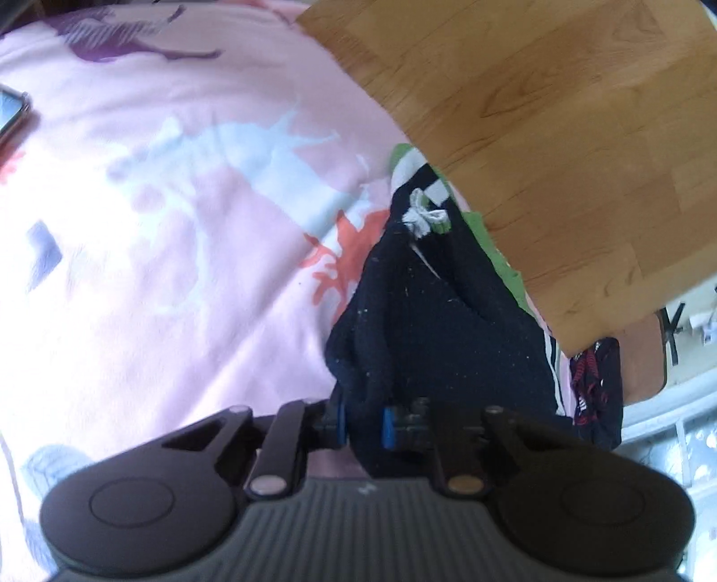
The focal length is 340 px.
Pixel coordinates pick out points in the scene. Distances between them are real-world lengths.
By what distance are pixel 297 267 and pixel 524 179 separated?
0.397 meters

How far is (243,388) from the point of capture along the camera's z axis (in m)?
0.128

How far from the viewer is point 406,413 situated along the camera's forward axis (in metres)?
0.103

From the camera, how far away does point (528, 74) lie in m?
0.318

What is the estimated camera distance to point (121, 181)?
0.373 ft

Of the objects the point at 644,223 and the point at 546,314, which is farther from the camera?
the point at 546,314

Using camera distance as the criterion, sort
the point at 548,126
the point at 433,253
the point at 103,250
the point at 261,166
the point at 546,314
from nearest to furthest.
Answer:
the point at 103,250 < the point at 261,166 < the point at 433,253 < the point at 548,126 < the point at 546,314

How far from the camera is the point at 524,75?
0.322m

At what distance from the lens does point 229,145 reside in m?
0.168

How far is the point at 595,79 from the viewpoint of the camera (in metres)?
0.281

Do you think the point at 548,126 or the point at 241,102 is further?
the point at 548,126

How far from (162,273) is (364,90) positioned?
39.9 centimetres

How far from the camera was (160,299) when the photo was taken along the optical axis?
0.114 metres

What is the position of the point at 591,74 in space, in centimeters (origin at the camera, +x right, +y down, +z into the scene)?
(29.3, -30.2, 28.0)

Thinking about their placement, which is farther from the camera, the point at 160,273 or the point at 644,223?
the point at 644,223

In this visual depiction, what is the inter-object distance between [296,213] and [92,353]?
134 mm

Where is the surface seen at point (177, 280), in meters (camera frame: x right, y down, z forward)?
(-0.078, -0.011, 0.122)

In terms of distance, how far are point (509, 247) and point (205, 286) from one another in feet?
1.572

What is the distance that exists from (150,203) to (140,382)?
3.13 inches

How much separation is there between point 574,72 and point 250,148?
16.26 inches

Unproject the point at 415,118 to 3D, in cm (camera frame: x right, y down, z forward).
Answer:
(6.8, -26.0, 40.8)

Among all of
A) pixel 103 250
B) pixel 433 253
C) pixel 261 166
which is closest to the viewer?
pixel 103 250

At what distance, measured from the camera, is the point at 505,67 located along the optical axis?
0.322m
